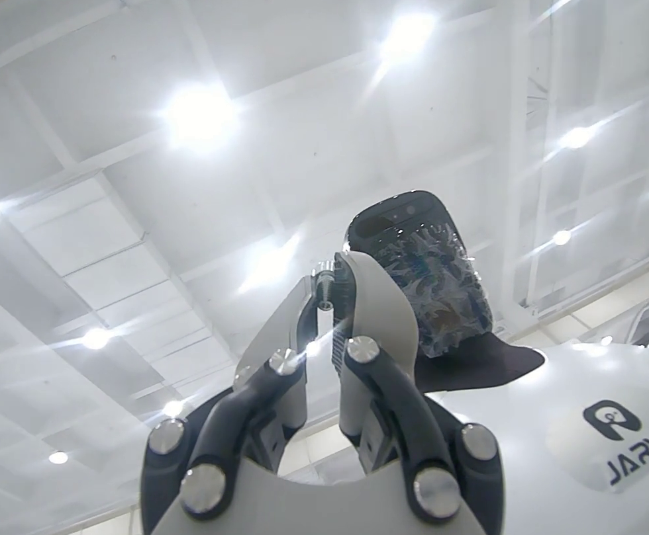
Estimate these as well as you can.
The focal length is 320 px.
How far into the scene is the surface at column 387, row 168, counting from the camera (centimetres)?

387.3 cm

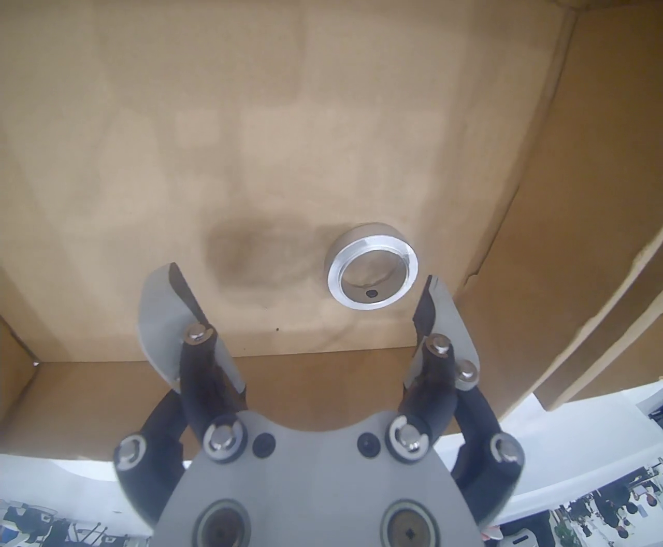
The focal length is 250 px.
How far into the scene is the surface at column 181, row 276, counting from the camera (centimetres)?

11.4 cm

